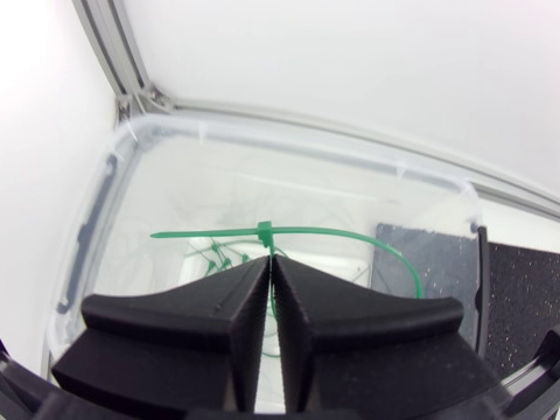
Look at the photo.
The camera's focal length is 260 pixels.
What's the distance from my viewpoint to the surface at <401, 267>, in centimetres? It's about 31 cm away.
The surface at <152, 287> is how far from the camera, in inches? 11 in or so.
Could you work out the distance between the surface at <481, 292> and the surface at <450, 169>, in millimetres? Roughly 271 mm in a straight line.
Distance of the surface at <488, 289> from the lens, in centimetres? The surface at <488, 289> sits about 13 cm away.
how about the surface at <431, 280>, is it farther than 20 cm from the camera Yes.
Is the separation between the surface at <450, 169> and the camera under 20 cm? No.
